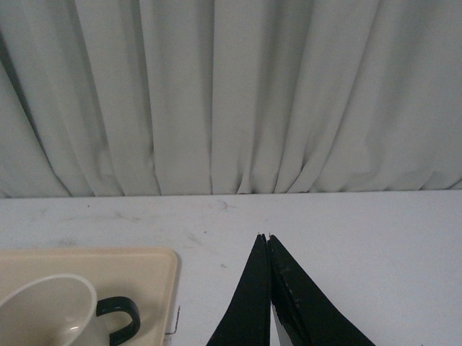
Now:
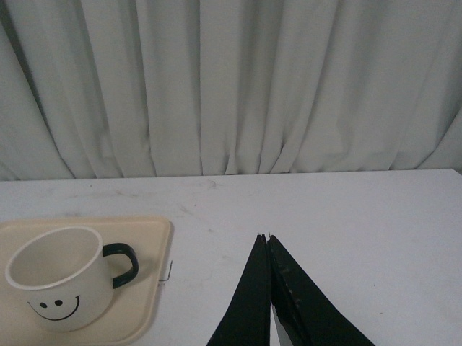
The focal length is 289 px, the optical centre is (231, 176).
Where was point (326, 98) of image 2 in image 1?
[356, 112]
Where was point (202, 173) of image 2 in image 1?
[212, 192]
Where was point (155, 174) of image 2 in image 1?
[160, 193]
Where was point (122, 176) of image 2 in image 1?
[123, 194]
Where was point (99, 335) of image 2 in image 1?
out of view
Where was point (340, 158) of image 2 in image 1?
[367, 177]
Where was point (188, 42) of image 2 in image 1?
[200, 48]
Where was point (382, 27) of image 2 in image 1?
[428, 31]
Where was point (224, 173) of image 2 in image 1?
[236, 192]
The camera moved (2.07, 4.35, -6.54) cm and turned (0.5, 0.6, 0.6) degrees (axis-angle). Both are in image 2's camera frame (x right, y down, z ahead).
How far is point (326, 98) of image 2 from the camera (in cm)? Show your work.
Match in image 1: (356, 112)
Lens distortion: small
Corrected for the turn = (356, 112) rotated by (-0.5, -0.6, -0.6) degrees = (352, 114)
Shift in x = 352 - 326 = 26 px
Pixels from centre = 352 - 231 = 121 px
Depth = (focal length * move right - pixels from centre * move ahead) / shift = (289 * 2.07 - 121 * (-6.54)) / 26 = (598.23 - (-791.34)) / 26 = 1389.57 / 26 = 53.4 cm
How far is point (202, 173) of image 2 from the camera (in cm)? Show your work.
Match in image 1: (212, 192)
Lens distortion: small
Corrected for the turn = (212, 192) rotated by (-0.5, -0.6, -0.6) degrees = (209, 195)
Shift in y = 195 - 173 = 22 px
Pixels from centre = 195 - 176 = 19 px
Depth = (focal length * move down - pixels from centre * move ahead) / shift = (289 * 4.35 - 19 * (-6.54)) / 22 = (1257.15 - (-124.26)) / 22 = 1381.41 / 22 = 62.8 cm
